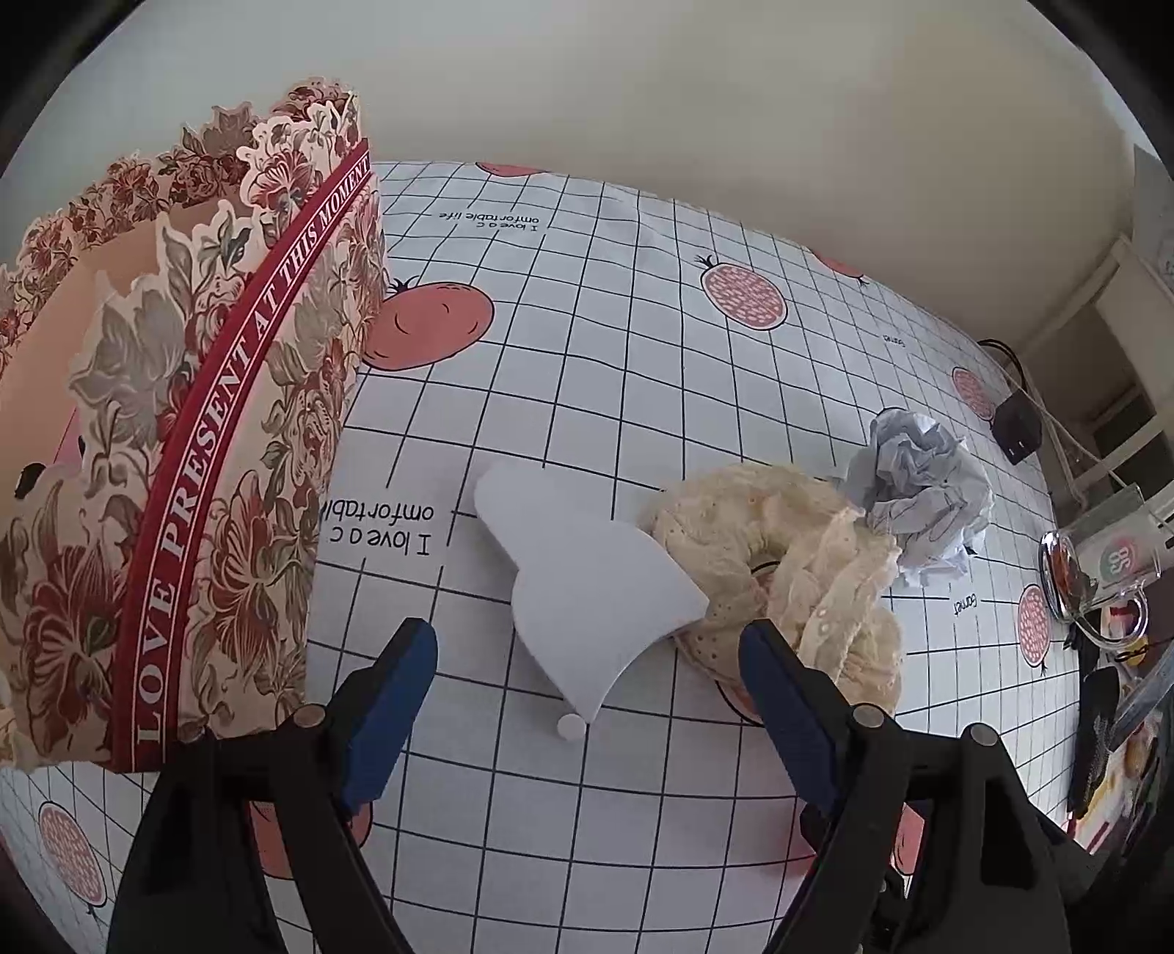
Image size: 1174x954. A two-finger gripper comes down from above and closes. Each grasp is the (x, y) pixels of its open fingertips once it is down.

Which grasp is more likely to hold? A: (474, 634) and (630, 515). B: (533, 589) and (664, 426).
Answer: A

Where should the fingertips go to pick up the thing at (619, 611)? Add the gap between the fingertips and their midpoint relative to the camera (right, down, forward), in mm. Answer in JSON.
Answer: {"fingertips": [[473, 639], [630, 513]], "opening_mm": 73, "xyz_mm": [-9, 24, 154]}

